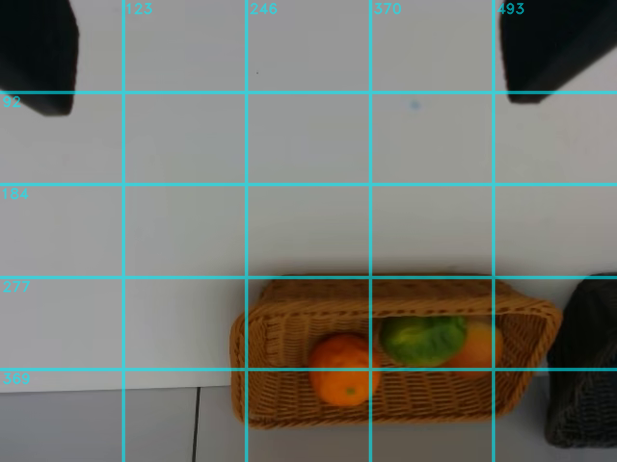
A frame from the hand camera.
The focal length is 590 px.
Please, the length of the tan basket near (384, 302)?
close to 0.288m
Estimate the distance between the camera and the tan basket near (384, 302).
Approximately 0.494m.
